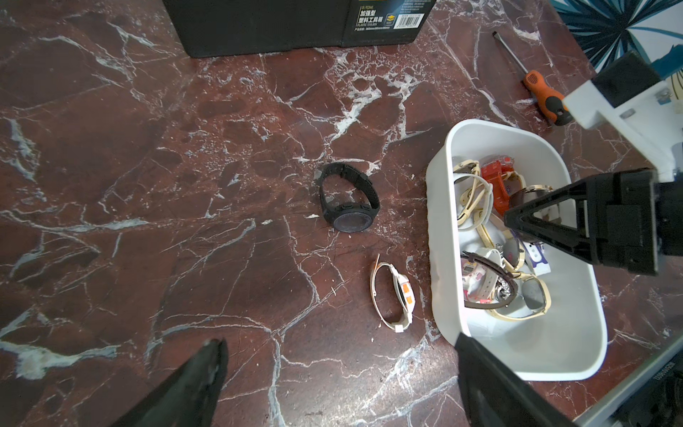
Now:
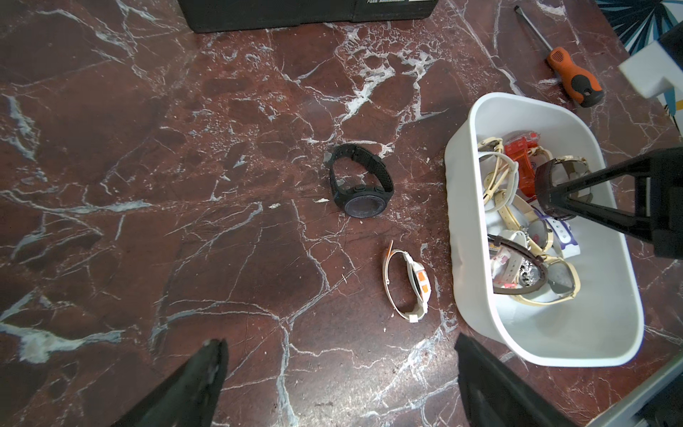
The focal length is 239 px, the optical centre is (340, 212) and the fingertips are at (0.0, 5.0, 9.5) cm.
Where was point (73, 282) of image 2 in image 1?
[70, 299]
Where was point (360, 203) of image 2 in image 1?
[348, 218]
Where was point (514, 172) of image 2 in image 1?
[489, 193]
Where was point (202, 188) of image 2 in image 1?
[197, 205]
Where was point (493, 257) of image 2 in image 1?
[469, 273]
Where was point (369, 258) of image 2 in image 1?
[357, 270]
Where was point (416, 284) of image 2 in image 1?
[401, 296]
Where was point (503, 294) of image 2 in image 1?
[479, 309]
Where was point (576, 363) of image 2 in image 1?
[545, 377]
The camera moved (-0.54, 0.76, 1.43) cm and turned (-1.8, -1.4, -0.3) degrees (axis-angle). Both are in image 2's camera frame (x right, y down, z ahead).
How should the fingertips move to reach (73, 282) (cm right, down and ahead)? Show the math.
Match in image 1: (70, 299)
Lens distortion: small
With the camera's turn undone = (70, 299) rotated by (1.8, 1.4, 0.3) degrees = (85, 287)
Parallax in x = 85 - 73 = 12 px
Pixels from centre = 85 - 340 = -255 px
Depth = (focal length × move right - pixels from centre × move ahead) / parallax = (239 × (-0.54) - (-255) × 1.43) / 12 = (-129.06 - (-364.65)) / 12 = 235.59 / 12 = 19.6 cm
Right of the camera ≈ -22.1 cm
Down from the camera ≈ 5.4 cm
Offset = (right, down, depth) - fingertips = (-22.1, 5.4, 19.6) - (0.0, 5.0, 9.5) = (-22.1, 0.4, 10.1) cm
Between the fingers? no
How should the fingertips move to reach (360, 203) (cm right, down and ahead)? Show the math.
Match in image 1: (348, 218)
Lens distortion: small
With the camera's turn undone = (348, 218) rotated by (1.8, 1.4, 0.3) degrees = (354, 211)
Parallax in y = 211 - 203 = 8 px, too small to triangulate
Depth ≈ 23.0 cm
Right of the camera = (x - centre x) × depth / focal length = (360 - 340) × 23.0 / 239 = 1.9 cm
Down from the camera = (y - centre y) × depth / focal length = (203 - 212) × 23.0 / 239 = -0.9 cm
Offset = (right, down, depth) - fingertips = (1.9, -0.9, 23.0) - (0.0, 5.0, 9.5) = (1.9, -5.9, 13.5) cm
Between the fingers? no
